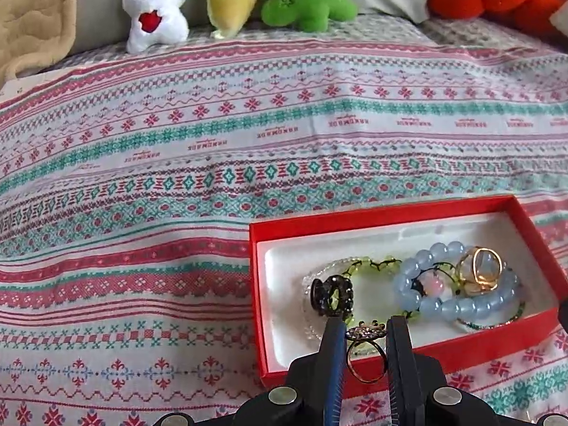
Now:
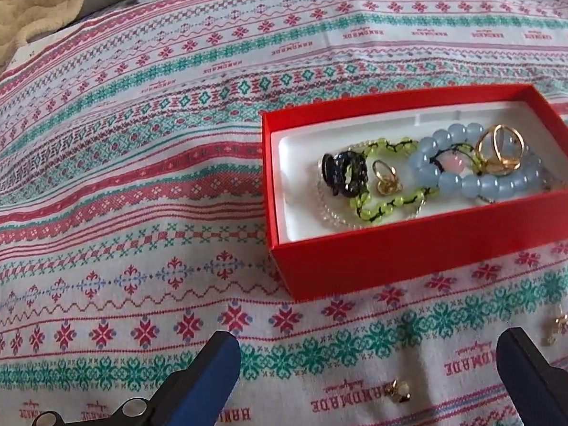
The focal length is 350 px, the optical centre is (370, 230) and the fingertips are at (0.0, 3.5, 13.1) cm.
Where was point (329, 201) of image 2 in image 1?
[314, 322]
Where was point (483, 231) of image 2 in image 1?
[459, 351]
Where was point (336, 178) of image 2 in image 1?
[322, 304]
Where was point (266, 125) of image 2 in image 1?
[253, 236]
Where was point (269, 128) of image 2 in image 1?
[256, 239]
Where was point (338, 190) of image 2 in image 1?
[324, 313]
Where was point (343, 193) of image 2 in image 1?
[328, 315]
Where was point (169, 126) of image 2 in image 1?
[153, 212]
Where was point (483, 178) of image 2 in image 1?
[462, 302]
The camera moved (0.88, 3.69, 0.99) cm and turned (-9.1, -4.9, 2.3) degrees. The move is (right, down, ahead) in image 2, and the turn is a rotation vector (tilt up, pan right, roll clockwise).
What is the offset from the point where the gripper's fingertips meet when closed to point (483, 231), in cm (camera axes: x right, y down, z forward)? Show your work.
Same point in image 1: (459, 351)
Lens distortion: too large to triangulate
Depth ≈ 17.4 cm
Right of the camera ≈ 5.8 cm
Down from the camera ≈ 0.1 cm
From the fingertips = (right, down, depth) - fingertips = (5.8, 0.1, 17.4) - (0.0, 3.5, 13.1) = (5.8, -3.4, 4.3) cm
Would closing now pinch that exact spot? no
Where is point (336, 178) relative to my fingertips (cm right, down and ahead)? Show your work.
Same point in image 1: (322, 304)
Lens distortion: small
With the camera's turn undone = (322, 304) rotated by (9.1, 4.9, -2.3) degrees = (355, 248)
Disparity in y = 248 - 178 = 70 px
Pixels from centre = 248 - 230 = 18 px
Depth = (focal length × move down - pixels from centre × move ahead) / disparity = (350 × 3.69 - 18 × 0.99) / 70 = (1291.5 - 17.82) / 70 = 1273.68 / 70 = 18.2 cm
Right of the camera = (x - centre x) × depth / focal length = (336 - 370) × 18.2 / 350 = -1.8 cm
Down from the camera = (y - centre y) × depth / focal length = (178 - 230) × 18.2 / 350 = -2.7 cm
From the fingertips = (right, down, depth) - fingertips = (-1.8, -2.7, 18.2) - (0.0, 3.5, 13.1) = (-1.8, -6.2, 5.1) cm
Would closing now pinch that exact spot? no
